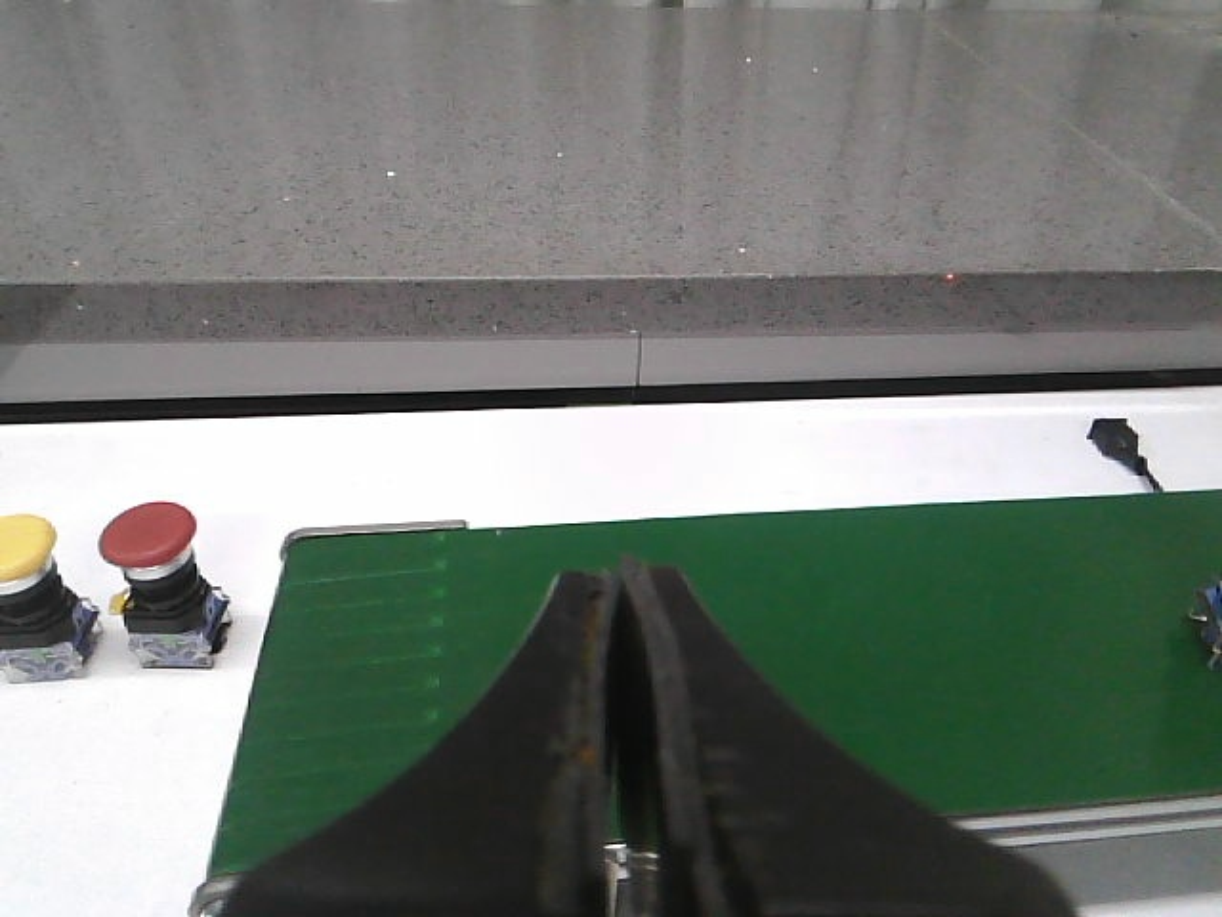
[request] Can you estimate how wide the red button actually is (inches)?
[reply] 1.5 inches
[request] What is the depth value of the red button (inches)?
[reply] 15.4 inches
